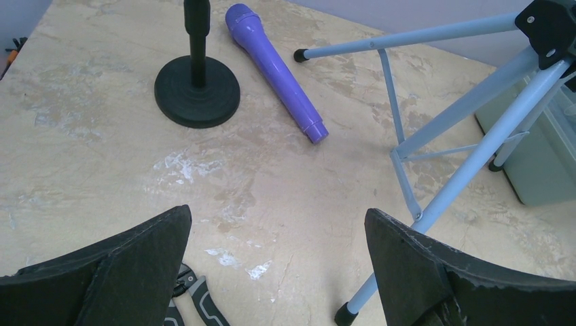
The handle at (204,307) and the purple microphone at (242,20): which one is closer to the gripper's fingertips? handle
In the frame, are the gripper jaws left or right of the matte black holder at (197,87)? right
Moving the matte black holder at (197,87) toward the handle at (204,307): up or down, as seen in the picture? down
